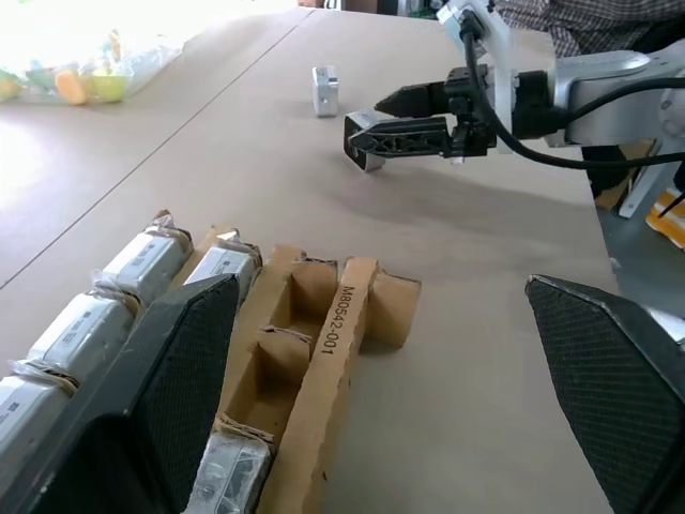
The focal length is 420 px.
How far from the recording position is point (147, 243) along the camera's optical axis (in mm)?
232

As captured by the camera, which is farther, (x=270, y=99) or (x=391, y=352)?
(x=270, y=99)

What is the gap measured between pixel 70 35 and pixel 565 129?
1.468 feet

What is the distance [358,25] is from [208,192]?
0.45 meters

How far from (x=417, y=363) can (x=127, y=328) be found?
152mm

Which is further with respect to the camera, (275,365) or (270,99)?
(270,99)

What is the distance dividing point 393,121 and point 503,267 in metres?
0.14

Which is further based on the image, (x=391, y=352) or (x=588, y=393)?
(x=391, y=352)

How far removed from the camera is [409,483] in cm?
19.0

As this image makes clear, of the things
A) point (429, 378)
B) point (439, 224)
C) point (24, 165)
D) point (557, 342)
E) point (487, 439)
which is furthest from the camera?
point (24, 165)

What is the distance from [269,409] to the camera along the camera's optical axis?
20.5 centimetres

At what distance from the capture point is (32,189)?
13.26 inches

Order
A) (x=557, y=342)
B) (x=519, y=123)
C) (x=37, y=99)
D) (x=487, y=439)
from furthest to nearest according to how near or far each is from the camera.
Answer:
1. (x=37, y=99)
2. (x=519, y=123)
3. (x=487, y=439)
4. (x=557, y=342)

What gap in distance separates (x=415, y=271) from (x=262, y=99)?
0.28 metres

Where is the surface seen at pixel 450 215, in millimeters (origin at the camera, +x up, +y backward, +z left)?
(33, -325, -84)

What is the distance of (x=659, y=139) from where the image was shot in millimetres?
273

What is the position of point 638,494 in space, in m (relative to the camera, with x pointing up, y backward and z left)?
(-0.037, -0.065, -0.047)

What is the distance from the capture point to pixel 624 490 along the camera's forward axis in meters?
0.07

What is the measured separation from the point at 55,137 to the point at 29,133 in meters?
0.03

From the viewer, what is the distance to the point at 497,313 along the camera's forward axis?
0.26 metres

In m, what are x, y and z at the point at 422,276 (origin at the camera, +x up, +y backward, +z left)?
(-0.012, -0.281, -0.054)

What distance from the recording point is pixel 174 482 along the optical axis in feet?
0.22

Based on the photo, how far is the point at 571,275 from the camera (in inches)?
11.09
